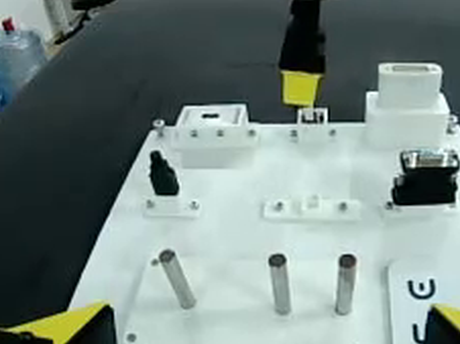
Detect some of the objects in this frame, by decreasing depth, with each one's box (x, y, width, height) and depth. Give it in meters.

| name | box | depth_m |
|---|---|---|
| metal peg | [269, 252, 22, 64] | 0.183 |
| metal peg | [336, 254, 20, 62] | 0.181 |

